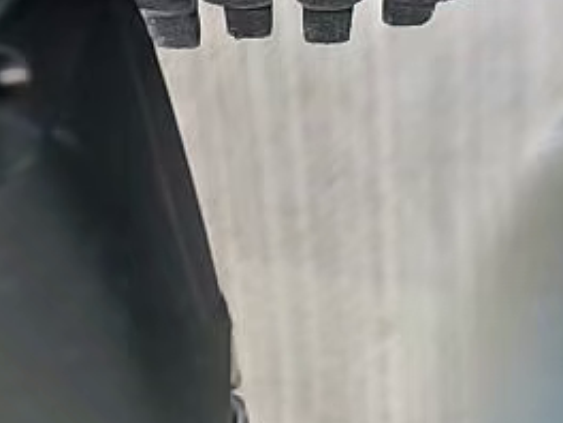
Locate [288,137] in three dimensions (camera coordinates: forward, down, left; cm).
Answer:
(83.8, -9.7, -1.0)

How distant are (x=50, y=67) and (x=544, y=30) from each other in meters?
0.669

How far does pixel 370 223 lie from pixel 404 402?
257 millimetres

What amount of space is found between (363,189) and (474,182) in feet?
0.462

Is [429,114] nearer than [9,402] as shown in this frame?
No

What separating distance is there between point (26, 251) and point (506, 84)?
0.684 meters

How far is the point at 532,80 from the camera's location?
652mm

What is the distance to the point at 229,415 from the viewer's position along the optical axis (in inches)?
2.94

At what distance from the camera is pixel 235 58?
2.768 ft

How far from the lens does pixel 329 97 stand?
0.786 meters

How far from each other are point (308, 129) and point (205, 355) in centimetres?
76.4

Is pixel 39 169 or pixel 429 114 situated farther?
pixel 429 114

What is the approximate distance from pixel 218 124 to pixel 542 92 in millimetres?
431

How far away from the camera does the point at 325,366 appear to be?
93.6cm

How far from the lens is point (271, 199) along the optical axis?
2.915 feet

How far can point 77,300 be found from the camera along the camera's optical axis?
0.052 meters

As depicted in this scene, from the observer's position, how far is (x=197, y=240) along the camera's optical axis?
69 mm

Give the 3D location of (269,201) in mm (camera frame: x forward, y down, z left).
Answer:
(892, -14, 16)

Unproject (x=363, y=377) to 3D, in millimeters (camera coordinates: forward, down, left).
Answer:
(906, 229, -115)

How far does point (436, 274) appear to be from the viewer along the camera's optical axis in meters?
0.791
